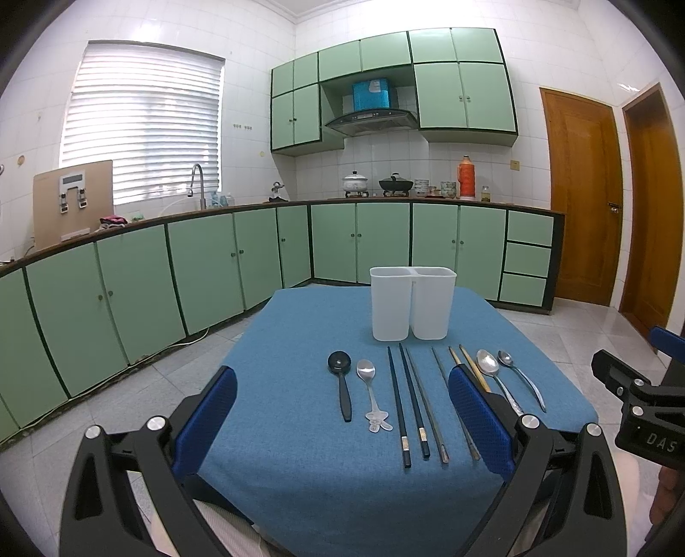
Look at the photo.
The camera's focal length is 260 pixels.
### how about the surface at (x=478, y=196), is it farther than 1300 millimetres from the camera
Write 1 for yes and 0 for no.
1

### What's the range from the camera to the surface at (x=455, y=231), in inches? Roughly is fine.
It's 69 inches away.

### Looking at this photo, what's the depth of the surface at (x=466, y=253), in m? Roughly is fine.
About 1.76 metres.

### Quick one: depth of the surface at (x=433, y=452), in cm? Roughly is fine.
I'd estimate 23 centimetres.

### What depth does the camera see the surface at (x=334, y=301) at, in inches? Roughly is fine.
26 inches, roughly.

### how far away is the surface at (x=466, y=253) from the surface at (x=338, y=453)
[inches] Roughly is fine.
Looks like 72 inches.

